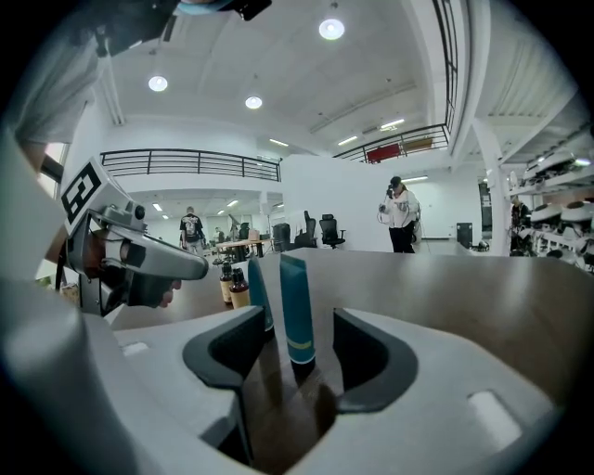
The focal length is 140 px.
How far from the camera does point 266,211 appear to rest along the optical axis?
434.9 centimetres

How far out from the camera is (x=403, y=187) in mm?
1680

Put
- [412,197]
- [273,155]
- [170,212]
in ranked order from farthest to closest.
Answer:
1. [273,155]
2. [170,212]
3. [412,197]

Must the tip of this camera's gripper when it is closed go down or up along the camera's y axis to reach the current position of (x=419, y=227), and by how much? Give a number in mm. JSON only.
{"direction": "up", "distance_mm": 258}

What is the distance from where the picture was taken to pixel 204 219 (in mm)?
5848

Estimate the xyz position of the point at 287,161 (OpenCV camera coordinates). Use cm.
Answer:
(-44.1, -287.6, 464.8)

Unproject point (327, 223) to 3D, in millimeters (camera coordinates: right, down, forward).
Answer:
(743, -491, 3693)

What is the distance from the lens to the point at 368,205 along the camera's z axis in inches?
123.94

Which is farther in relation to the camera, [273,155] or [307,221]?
[273,155]

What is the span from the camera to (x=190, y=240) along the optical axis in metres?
2.73

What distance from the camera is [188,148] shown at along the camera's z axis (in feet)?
10.30

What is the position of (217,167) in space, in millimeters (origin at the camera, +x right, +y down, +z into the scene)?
(-2586, -2344, 3763)

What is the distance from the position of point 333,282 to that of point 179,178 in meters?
4.58

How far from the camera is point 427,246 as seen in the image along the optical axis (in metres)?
3.19

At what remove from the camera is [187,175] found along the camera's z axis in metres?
3.04

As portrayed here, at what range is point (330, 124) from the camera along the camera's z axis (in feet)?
18.29

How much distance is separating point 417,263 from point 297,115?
7.17 metres

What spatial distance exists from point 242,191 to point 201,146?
2043mm

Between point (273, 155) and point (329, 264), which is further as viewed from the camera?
point (273, 155)

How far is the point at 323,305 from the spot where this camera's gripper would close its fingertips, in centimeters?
13.6

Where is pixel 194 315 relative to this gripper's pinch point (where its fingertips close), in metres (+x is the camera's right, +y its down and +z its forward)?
(-0.179, 0.079, 0.090)

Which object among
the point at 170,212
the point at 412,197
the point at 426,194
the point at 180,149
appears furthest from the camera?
the point at 170,212

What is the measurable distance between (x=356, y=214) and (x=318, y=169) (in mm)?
1783

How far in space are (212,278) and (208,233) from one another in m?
6.92

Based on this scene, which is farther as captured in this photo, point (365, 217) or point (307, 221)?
point (365, 217)

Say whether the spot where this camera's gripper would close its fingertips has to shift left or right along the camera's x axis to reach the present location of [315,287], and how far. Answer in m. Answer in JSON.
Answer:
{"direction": "right", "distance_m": 0.041}

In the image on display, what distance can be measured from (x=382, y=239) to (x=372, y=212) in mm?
689
